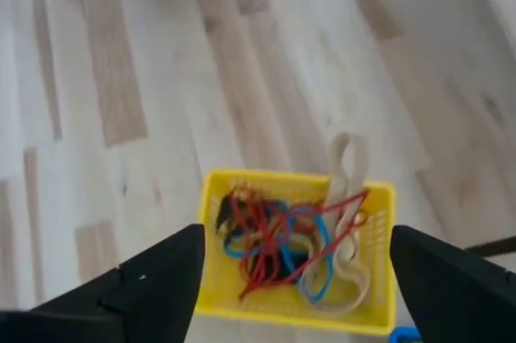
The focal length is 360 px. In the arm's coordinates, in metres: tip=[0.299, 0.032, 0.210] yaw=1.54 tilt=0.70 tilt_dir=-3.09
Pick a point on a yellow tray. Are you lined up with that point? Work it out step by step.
Yellow tray: at (276, 304)
Where the gripper would land if it went straight down: (294, 278)
Gap right in the picture ≈ -0.015 m
Gap up in the picture ≈ -0.019 m
Picture right, in the arm's axes = (cos(yaw), sin(yaw)) = (cos(1.54), sin(1.54)) = (0.031, 1.000)
Picture up, in the arm's axes = (-sin(yaw), cos(yaw)) = (-1.000, 0.031)
Move = gap right × picture right + gap up × picture up = -0.015 × (0.031, 1.000) + (-0.019) × (-1.000, 0.031) = (0.019, -0.016) m
New position = tip + move = (0.299, 0.032) + (0.019, -0.016) = (0.318, 0.016) m
Length of the move = √(0.019² + (-0.016)²) = 0.025 m
Lined up (within 0.02 m)? 0.025 ≥ 0.02, so no
